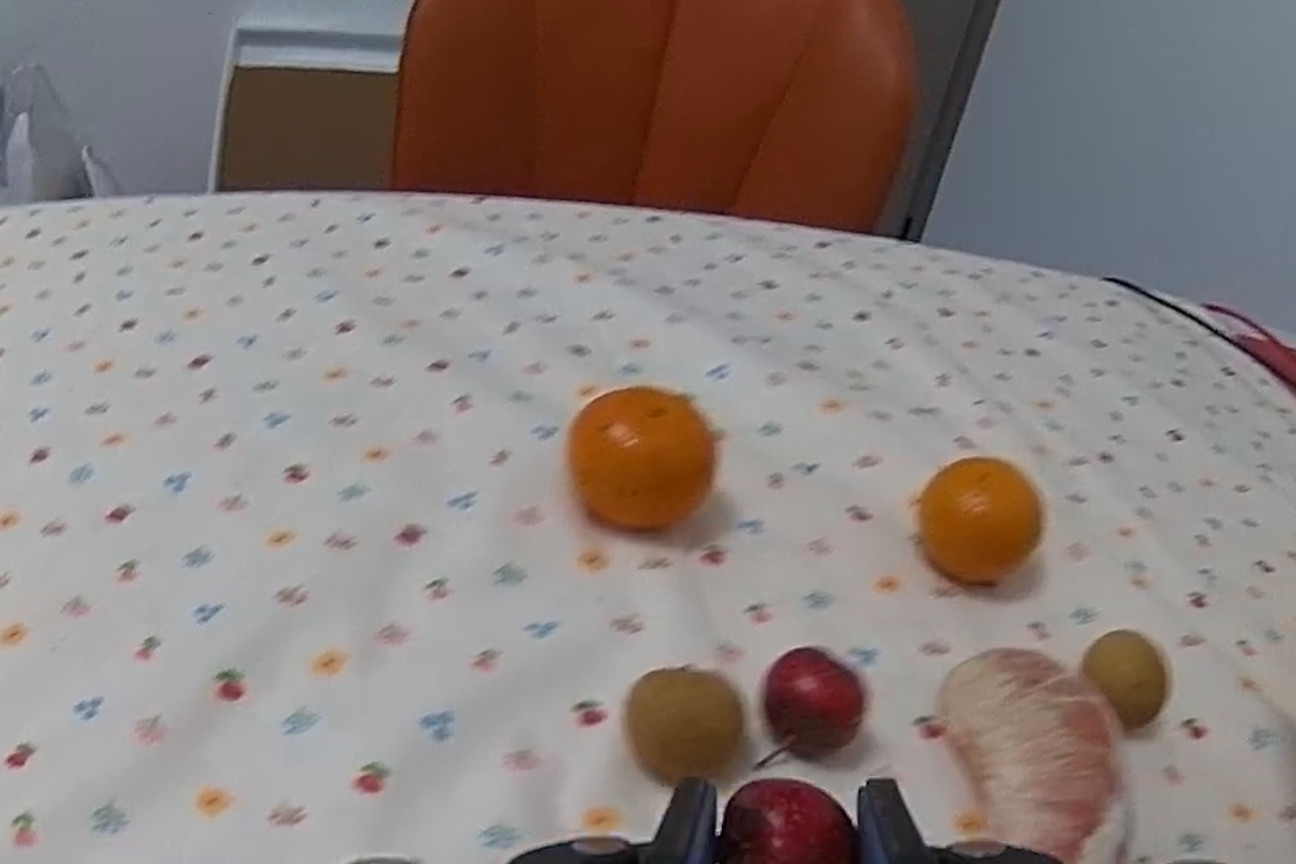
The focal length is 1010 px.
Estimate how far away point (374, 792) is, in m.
0.20
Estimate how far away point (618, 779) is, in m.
0.22
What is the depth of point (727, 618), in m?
0.28
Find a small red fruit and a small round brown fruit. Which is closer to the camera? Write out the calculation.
Small red fruit: at (786, 848), depth ≈ 14.0 cm
Small round brown fruit: at (680, 714), depth ≈ 22.0 cm
Depths: 14.0 < 22.0
Answer: small red fruit
